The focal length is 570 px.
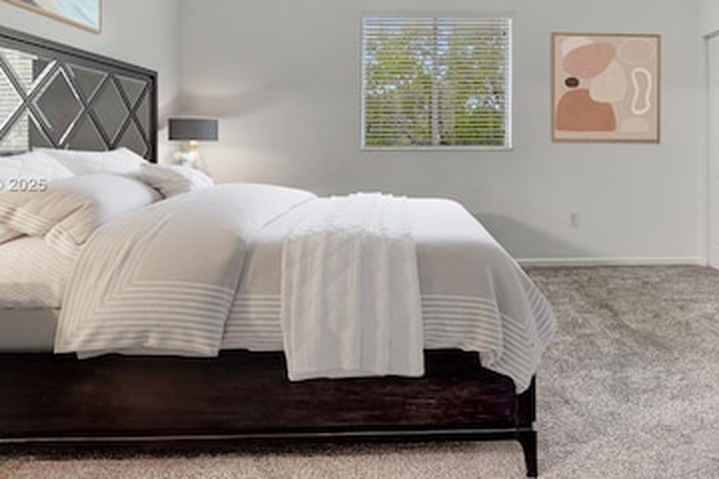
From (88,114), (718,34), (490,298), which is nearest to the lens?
(490,298)

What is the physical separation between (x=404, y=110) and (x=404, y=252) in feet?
10.2

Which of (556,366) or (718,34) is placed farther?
(718,34)

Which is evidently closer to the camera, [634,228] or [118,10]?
[118,10]

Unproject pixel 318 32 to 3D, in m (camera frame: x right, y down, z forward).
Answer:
(-0.32, -1.71, 4.60)

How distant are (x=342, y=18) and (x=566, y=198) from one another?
7.83 feet

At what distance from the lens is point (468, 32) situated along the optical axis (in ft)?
14.9

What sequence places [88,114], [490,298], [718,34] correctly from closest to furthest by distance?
[490,298]
[88,114]
[718,34]

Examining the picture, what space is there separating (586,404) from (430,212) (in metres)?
1.00

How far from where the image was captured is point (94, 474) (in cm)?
193

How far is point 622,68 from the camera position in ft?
14.5

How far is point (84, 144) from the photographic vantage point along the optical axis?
323cm

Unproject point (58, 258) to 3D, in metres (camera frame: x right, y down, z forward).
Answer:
(-0.93, 0.05, 1.94)

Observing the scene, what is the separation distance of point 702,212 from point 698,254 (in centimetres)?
36

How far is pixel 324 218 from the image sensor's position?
2.25 m

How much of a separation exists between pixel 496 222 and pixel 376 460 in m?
3.13

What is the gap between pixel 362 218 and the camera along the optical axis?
223cm

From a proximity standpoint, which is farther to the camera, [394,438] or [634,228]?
[634,228]

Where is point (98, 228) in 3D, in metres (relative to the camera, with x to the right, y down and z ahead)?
(-0.84, -0.05, 1.99)

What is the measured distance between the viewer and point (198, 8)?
464 cm

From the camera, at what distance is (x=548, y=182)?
4597 mm

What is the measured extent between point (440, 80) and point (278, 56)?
135cm

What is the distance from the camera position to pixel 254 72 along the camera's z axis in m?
4.69
